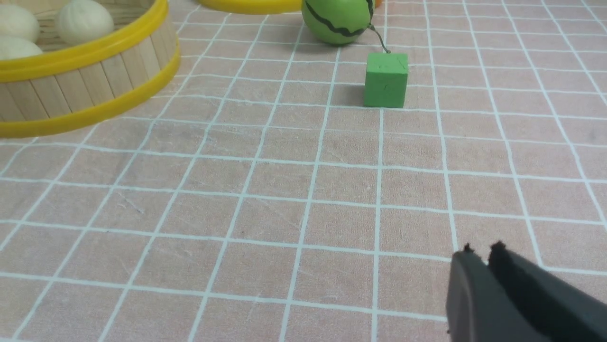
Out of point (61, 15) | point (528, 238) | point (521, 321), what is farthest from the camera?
point (61, 15)

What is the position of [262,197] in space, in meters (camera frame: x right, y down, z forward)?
(-0.035, 0.013, 0.303)

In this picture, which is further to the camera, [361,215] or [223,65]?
[223,65]

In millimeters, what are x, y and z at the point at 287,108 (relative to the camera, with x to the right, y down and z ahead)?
(-22, -63, 383)

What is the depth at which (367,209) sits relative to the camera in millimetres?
291

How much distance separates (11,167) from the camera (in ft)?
1.104

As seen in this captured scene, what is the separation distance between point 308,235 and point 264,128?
12.2 cm

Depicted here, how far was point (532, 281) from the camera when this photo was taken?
0.303 feet

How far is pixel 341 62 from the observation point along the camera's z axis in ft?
1.433

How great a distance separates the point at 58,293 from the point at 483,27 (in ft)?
1.547

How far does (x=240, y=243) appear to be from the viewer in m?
0.274

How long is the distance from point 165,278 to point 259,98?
195 mm

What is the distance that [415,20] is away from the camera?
0.502 m

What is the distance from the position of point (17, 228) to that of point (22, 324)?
7.9 cm

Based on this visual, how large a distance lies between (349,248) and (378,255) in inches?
0.72

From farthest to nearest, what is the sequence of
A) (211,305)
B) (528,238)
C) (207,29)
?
(207,29) → (528,238) → (211,305)

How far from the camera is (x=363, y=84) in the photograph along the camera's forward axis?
40.6cm

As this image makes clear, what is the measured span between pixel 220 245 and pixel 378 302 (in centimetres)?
10.5

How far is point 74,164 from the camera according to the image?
1.105 ft

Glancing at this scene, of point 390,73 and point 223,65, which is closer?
point 390,73

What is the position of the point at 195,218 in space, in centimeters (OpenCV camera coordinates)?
(-7.9, 2.6, 29.1)

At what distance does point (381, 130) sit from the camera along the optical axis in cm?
35.3

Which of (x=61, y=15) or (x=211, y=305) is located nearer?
(x=211, y=305)
